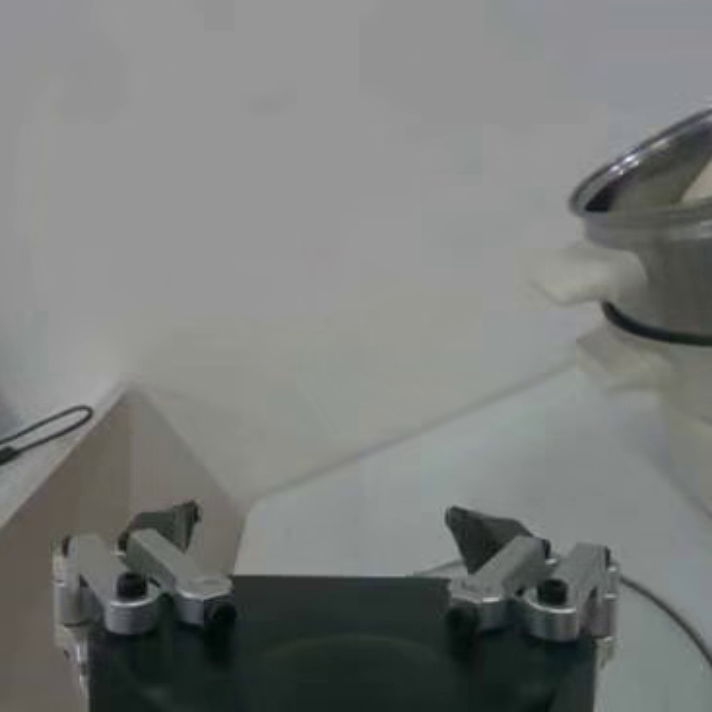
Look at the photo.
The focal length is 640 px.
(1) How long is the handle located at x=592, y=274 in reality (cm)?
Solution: About 6.6 cm.
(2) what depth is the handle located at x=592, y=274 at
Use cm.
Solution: Looks like 35.6 cm.
